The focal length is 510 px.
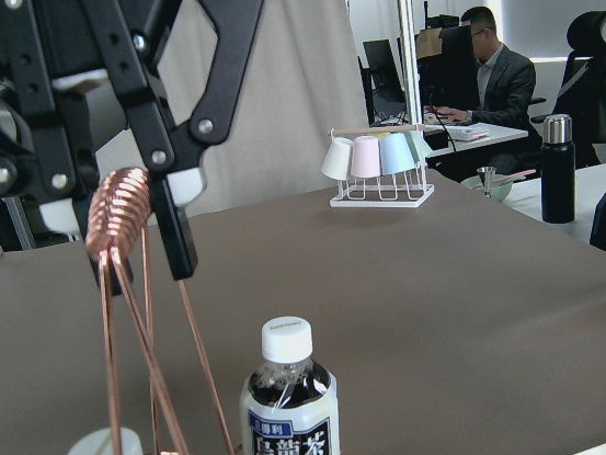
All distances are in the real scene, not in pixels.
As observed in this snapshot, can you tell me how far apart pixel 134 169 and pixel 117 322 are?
2.368 feet

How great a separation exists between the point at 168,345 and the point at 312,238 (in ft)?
1.372

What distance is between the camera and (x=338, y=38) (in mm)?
1879

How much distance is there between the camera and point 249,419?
11.94 inches

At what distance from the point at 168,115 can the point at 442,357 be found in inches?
20.09

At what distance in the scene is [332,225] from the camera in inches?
44.10

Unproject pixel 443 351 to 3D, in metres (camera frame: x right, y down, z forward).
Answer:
(0.171, 0.151, 0.617)

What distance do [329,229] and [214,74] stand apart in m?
0.933

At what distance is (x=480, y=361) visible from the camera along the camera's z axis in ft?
1.925

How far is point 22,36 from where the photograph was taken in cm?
16.3

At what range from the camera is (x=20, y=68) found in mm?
165

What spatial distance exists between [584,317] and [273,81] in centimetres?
149.4

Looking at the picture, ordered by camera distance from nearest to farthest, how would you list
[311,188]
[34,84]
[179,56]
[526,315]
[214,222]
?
[34,84], [526,315], [214,222], [179,56], [311,188]

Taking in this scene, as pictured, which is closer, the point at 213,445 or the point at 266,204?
the point at 213,445

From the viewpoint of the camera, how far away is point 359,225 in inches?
42.91

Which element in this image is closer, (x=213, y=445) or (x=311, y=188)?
(x=213, y=445)

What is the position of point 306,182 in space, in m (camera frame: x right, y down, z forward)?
(0.013, -0.179, 2.018)

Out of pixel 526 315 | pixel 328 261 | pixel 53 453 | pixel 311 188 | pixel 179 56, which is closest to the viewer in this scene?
pixel 53 453

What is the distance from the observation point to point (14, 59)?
0.165 m

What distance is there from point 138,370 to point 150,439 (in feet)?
0.503

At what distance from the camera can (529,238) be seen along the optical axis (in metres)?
0.881

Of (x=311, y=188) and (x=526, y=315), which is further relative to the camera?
(x=311, y=188)

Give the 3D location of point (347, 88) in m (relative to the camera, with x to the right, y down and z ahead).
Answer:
(0.173, -0.535, 1.939)
